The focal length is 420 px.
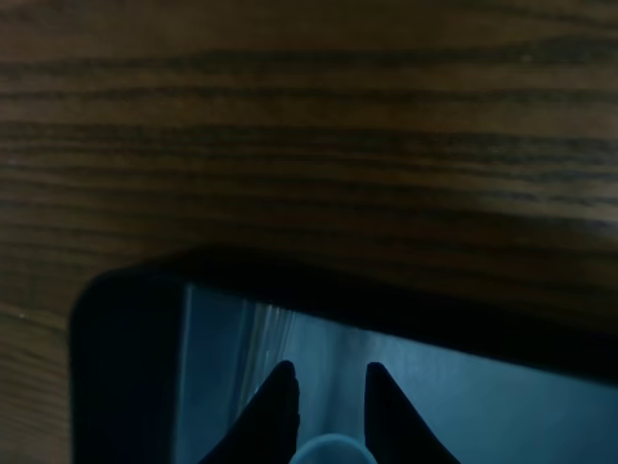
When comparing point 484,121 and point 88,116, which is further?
point 88,116

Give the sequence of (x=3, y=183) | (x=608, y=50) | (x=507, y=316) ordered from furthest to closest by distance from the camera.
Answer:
(x=3, y=183), (x=507, y=316), (x=608, y=50)

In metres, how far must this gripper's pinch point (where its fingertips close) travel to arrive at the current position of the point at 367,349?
0.04

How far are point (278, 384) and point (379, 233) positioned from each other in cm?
6.0

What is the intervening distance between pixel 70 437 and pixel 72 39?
0.15m

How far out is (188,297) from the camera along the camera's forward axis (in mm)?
146

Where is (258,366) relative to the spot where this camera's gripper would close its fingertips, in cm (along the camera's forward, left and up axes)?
(4.9, 2.3, -1.1)

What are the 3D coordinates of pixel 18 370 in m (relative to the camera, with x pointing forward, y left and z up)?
(0.173, 0.117, -0.056)

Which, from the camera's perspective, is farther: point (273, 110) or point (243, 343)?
point (243, 343)

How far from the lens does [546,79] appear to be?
4.24 inches

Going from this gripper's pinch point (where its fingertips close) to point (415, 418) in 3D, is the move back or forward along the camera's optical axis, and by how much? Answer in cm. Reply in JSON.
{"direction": "back", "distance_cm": 2.6}

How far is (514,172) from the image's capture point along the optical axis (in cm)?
11.5

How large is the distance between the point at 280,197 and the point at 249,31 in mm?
49

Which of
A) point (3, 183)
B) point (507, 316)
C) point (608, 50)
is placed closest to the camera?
point (608, 50)

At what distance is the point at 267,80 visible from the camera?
122 millimetres

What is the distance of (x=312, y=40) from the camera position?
117 millimetres

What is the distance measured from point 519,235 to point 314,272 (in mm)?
63

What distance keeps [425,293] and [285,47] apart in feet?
0.28

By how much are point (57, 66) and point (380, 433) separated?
141mm

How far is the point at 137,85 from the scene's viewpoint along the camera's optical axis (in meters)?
0.13

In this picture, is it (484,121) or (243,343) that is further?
(243,343)

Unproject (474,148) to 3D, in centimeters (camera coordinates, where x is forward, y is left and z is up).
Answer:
(11.6, -4.7, 2.4)

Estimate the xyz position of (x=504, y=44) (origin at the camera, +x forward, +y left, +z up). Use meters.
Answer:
(0.107, -0.052, 0.050)

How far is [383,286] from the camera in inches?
5.18

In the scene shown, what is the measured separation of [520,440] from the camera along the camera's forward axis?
0.446 ft

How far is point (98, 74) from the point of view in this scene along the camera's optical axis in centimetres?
13.2

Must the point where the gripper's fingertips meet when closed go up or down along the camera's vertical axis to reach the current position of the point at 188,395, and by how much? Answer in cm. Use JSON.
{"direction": "down", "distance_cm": 2.5}
